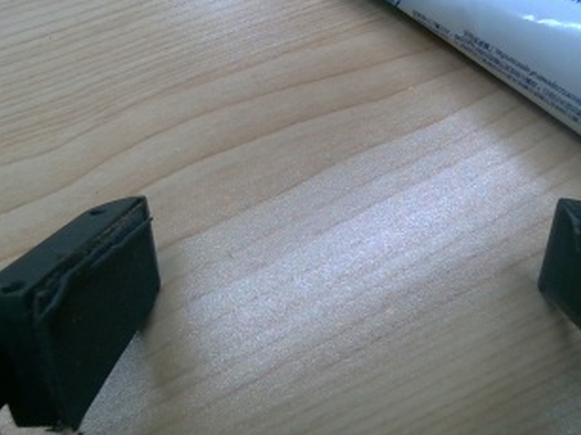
Depth of the point at (95, 294) from the viewer?
about 7.0 cm
What's nearer the camera in this picture, the point at (345, 174) or the point at (146, 220)?
the point at (146, 220)
distance from camera to the point at (352, 280)?
about 9.8 cm
